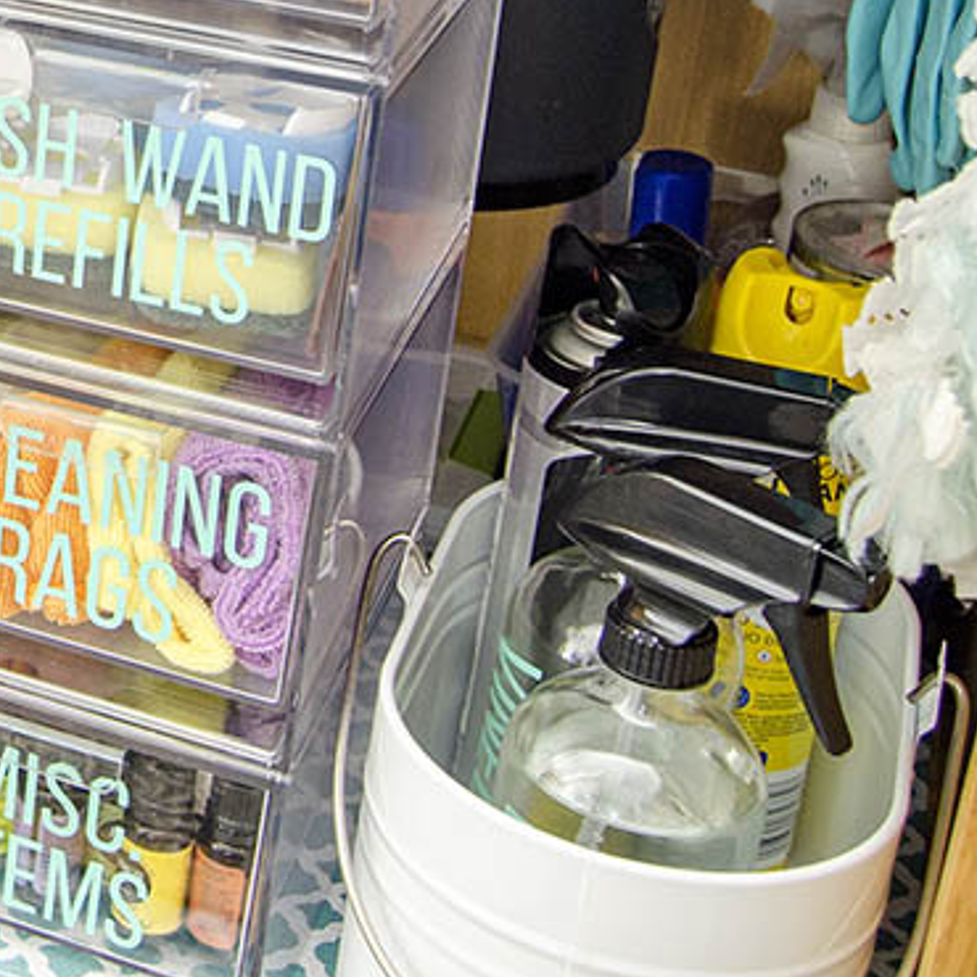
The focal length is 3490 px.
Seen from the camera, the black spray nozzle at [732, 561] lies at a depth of 1.050 m.
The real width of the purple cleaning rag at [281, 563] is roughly 0.040 m.
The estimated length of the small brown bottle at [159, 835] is 0.059 m.
